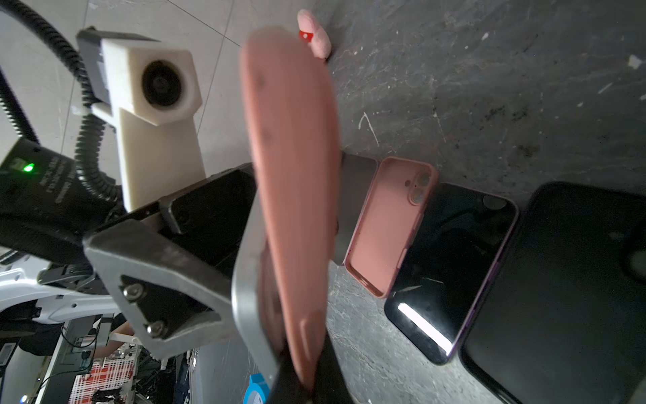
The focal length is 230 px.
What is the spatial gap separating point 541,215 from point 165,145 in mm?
260

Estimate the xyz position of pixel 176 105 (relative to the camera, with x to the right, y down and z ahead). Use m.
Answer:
(-0.068, -0.045, 0.113)

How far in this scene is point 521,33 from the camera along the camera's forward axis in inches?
8.10

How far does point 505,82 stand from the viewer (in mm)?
208

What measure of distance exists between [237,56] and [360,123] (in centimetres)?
46.2

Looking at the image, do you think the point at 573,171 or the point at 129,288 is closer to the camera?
the point at 129,288

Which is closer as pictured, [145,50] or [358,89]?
[145,50]

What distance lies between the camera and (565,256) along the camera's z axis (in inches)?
6.17

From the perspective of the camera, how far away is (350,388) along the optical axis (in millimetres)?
274

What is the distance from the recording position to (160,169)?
12.5 centimetres

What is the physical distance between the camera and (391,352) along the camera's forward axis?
0.796ft

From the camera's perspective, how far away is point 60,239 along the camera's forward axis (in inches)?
5.68

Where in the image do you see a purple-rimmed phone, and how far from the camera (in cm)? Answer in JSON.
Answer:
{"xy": [451, 266], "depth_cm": 21.2}

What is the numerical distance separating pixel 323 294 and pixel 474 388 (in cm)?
20.4

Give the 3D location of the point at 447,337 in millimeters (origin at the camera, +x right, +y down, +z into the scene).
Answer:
(123, 114, 203)

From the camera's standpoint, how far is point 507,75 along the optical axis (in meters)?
0.207

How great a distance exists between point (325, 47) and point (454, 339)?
47.5cm

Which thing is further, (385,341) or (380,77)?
(380,77)
